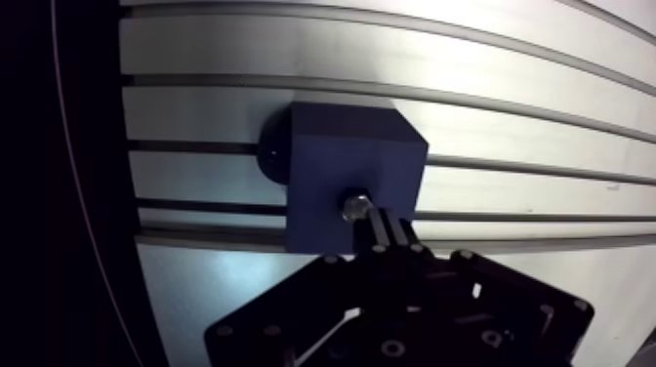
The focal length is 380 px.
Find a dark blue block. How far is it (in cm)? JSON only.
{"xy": [358, 146], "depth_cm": 19.6}
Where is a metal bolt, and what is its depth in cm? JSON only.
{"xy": [224, 330], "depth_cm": 9.4}
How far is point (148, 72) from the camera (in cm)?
23.4
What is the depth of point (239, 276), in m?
0.305
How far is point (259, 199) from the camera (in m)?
0.285
